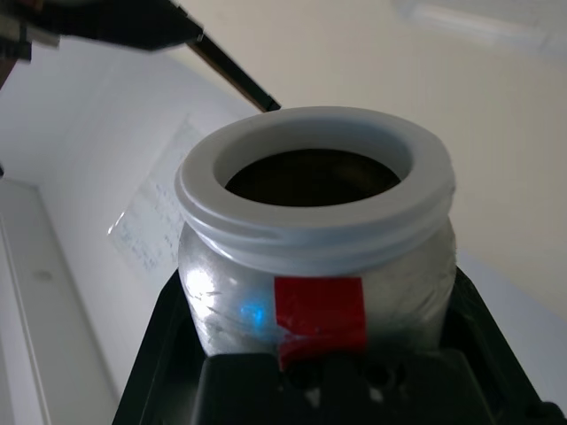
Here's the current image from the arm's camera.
Find the distance between the point at (170, 345) and the camera.
A. 16.5 cm B. 1.8 cm C. 7.8 cm D. 3.7 cm
C. 7.8 cm
Find the distance between the point at (333, 333) and the camera.
A. 6.0 cm B. 3.3 cm C. 11.1 cm D. 20.5 cm
A. 6.0 cm
Find the distance between the point at (228, 365) and the camera.
A. 3.2 cm B. 12.6 cm C. 6.4 cm D. 25.1 cm
C. 6.4 cm
Find the distance between the point at (381, 268) and the camera.
A. 6.5 cm B. 3.3 cm C. 0.9 cm D. 1.7 cm
A. 6.5 cm
Find the distance between the point at (392, 364) and the camera.
A. 6.1 cm B. 3.4 cm C. 10.8 cm
A. 6.1 cm
Find the distance between the point at (173, 310) and the camera.
A. 8.6 cm B. 18.3 cm
A. 8.6 cm
